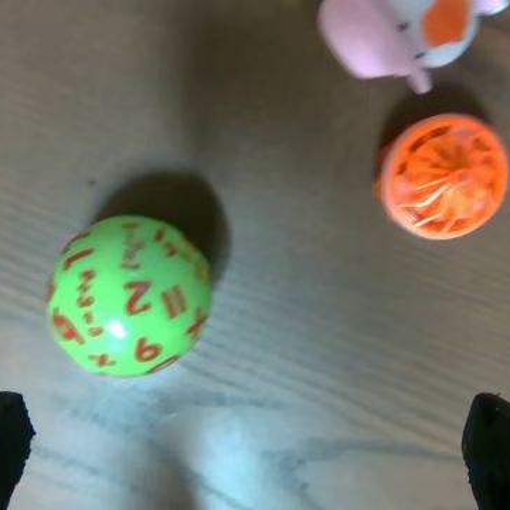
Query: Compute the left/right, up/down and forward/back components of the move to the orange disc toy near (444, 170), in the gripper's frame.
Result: Right: 8.5 centimeters, then up: 2.1 centimeters, then forward: 11.3 centimeters
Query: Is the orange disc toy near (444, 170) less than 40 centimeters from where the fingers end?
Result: Yes
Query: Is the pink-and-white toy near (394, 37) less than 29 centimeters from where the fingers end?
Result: Yes
